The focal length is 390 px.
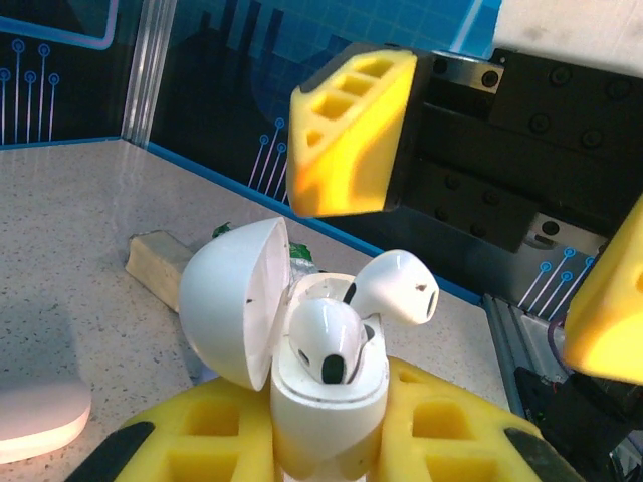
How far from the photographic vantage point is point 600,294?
7.4cm

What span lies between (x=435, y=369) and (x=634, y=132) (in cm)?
36.3

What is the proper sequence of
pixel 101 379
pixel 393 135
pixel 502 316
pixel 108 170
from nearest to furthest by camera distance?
pixel 393 135
pixel 101 379
pixel 108 170
pixel 502 316

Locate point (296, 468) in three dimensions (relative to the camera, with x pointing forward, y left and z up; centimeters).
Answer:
(6.4, 0.4, -3.8)

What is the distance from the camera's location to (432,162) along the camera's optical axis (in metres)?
0.157

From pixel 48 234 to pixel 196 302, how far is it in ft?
1.380

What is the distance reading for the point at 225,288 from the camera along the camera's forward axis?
62mm

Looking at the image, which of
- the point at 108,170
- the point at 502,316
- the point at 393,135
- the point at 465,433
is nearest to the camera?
the point at 465,433

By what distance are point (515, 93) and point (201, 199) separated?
0.540m

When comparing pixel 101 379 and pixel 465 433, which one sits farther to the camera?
pixel 101 379

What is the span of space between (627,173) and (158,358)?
31.4 cm

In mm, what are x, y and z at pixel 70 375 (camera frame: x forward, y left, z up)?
(268, 173, -93)

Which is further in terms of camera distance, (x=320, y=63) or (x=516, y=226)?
(x=320, y=63)

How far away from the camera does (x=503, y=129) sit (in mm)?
137

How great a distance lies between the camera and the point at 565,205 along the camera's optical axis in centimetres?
14.0

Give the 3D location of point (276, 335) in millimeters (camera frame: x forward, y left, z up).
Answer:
(72, 8, -18)

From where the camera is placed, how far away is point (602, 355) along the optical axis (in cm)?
7.4

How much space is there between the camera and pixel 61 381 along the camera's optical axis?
234mm

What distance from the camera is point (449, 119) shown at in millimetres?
149

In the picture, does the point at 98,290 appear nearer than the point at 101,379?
No

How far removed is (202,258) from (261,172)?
2.267 ft

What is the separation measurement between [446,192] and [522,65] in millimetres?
52

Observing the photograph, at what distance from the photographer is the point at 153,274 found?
36.0 cm
